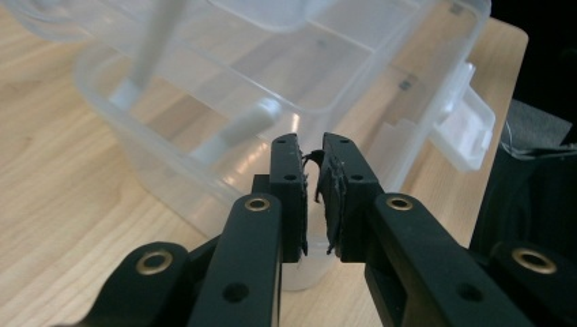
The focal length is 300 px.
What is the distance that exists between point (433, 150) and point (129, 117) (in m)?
0.271

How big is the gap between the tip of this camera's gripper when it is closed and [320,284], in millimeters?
123

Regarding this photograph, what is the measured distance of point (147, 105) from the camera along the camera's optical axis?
0.951 feet

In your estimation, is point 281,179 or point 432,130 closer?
point 281,179

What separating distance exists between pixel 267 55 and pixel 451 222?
26.6cm

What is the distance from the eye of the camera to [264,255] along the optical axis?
60mm

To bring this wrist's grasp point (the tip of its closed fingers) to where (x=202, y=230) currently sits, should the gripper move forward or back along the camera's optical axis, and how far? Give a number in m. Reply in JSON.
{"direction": "forward", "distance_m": 0.105}

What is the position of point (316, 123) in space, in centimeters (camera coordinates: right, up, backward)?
(2.8, 4.1, -29.8)

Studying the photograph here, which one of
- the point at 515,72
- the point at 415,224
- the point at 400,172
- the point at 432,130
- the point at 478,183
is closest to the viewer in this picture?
the point at 415,224

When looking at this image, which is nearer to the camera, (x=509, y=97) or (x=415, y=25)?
(x=509, y=97)

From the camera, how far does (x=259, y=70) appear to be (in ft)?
1.112

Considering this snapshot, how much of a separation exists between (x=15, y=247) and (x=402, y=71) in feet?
1.346

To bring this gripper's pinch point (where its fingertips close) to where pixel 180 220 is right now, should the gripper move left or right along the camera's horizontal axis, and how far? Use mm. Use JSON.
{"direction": "left", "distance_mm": 92}

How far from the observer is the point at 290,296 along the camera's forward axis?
7.90 inches

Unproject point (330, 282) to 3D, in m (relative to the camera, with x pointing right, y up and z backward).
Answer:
(0.029, -0.084, -0.209)

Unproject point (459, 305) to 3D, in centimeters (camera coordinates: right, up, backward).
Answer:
(2.7, -2.3, -4.7)

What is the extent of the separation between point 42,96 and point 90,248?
0.176 meters

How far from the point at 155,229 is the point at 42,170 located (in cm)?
11.0

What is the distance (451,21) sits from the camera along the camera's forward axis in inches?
18.44

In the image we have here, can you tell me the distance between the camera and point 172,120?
11.08 inches

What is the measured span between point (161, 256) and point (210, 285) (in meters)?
0.016

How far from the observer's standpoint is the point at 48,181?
0.231m

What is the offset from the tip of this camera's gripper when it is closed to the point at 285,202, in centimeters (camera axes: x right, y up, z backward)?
(-1.1, -0.4, 2.9)

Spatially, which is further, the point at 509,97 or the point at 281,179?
the point at 509,97

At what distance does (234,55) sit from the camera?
0.348 m

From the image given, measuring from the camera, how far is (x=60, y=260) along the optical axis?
0.651 feet

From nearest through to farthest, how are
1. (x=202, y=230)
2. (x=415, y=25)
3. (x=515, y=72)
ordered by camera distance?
(x=202, y=230) → (x=515, y=72) → (x=415, y=25)
